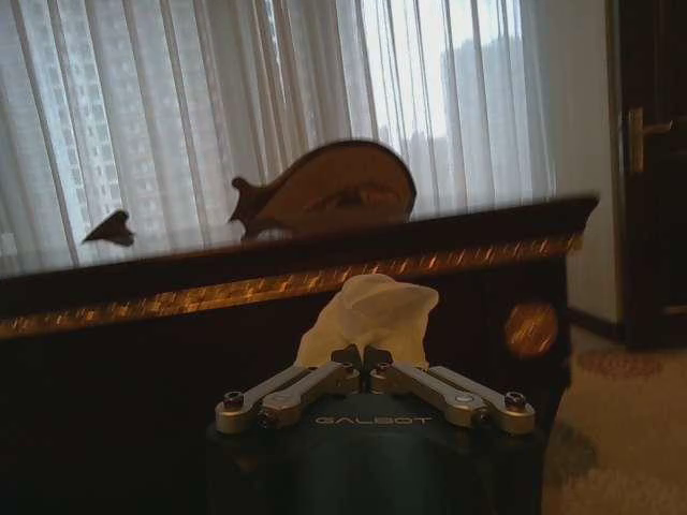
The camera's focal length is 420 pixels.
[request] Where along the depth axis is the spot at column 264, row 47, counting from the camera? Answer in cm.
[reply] approximately 189.8cm
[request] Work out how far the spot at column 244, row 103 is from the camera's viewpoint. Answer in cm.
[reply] approximately 192.7cm
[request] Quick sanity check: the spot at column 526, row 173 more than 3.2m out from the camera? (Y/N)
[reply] N
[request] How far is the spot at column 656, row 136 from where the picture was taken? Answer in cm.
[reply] approximately 148.1cm
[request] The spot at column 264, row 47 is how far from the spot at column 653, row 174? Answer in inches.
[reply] approximately 65.4in
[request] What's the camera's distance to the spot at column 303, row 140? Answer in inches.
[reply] approximately 77.9in
